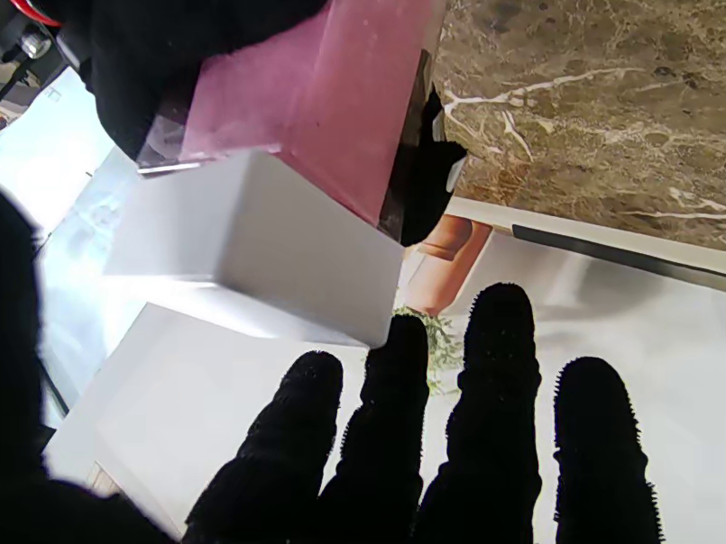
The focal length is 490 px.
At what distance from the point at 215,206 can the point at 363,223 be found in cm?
3.8

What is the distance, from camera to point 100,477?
2.882 feet

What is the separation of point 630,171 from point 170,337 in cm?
86.6

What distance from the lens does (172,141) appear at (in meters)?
0.130

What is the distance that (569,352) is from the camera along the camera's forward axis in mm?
599

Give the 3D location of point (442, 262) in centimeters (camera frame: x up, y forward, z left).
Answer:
(1.3, 74.6, -11.6)

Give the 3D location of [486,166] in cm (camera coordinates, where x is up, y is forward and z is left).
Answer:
(11.4, 54.9, -13.2)

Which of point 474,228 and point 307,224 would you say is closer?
point 307,224

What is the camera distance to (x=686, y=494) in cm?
48.0

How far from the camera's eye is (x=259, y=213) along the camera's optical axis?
0.102 metres

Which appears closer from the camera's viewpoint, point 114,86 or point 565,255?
point 114,86

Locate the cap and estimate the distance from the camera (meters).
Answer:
[257, 243], 0.102 meters

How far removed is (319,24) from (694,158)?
1.240ft

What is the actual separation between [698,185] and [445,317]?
35.1 cm

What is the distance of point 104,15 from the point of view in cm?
12.4

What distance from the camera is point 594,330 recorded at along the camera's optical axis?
597 millimetres

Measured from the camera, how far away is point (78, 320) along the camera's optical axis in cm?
201.7

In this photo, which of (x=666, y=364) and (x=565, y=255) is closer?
(x=666, y=364)
